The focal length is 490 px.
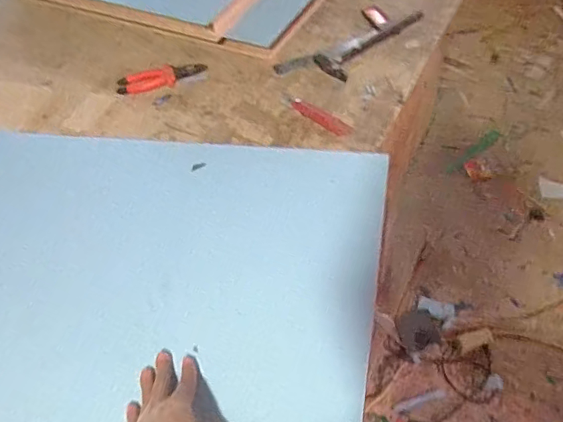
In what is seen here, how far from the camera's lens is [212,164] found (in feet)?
2.688

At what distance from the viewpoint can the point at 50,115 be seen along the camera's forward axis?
3.415ft

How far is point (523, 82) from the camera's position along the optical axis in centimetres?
202.7

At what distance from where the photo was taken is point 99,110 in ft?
3.361

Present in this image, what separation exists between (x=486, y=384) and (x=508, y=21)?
66.95 inches

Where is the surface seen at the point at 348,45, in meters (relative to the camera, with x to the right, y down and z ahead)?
(0.147, -0.359, 1.043)

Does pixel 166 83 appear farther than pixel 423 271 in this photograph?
No

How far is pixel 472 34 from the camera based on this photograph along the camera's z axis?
87.23 inches

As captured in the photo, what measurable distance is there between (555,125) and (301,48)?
4.380 ft

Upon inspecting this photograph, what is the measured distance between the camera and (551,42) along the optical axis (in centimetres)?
208.2

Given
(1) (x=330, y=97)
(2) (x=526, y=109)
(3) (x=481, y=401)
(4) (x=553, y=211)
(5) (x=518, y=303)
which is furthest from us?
(2) (x=526, y=109)

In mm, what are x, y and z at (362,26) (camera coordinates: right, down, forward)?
(180, -412, 1072)

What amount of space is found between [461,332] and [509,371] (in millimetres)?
165

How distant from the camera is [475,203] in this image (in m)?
1.754

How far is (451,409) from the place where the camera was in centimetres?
129.0

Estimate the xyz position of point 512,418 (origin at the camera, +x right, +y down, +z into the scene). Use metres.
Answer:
(0.635, 0.569, 1.294)

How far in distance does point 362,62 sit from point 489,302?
912mm

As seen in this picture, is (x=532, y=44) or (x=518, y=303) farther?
(x=532, y=44)

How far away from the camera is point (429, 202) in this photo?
70.38 inches

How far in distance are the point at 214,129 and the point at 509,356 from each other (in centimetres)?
104.4

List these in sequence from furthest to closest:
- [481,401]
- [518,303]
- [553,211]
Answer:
[553,211] > [518,303] > [481,401]

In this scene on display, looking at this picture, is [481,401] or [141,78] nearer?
[141,78]

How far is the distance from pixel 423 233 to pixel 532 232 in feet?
1.227
